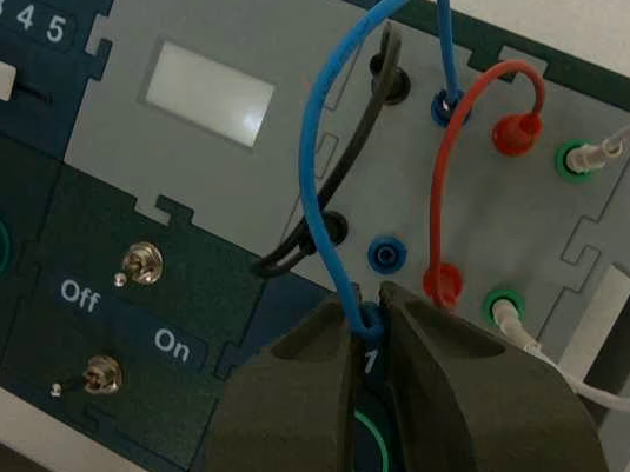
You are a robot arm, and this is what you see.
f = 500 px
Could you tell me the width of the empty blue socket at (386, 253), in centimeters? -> 1.4 cm
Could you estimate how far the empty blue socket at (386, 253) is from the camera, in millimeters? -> 184 mm
